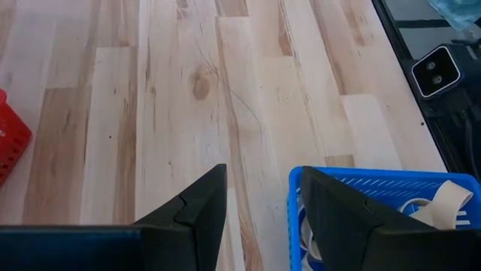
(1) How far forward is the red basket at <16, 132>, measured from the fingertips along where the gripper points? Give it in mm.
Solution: 91 millimetres
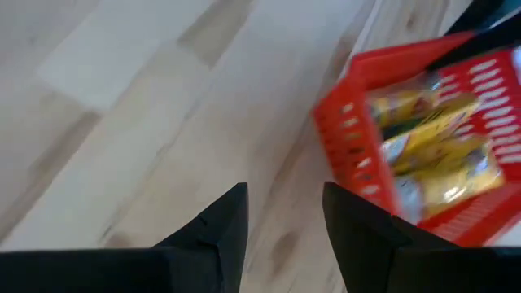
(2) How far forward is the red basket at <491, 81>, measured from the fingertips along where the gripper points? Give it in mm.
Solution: 120 millimetres
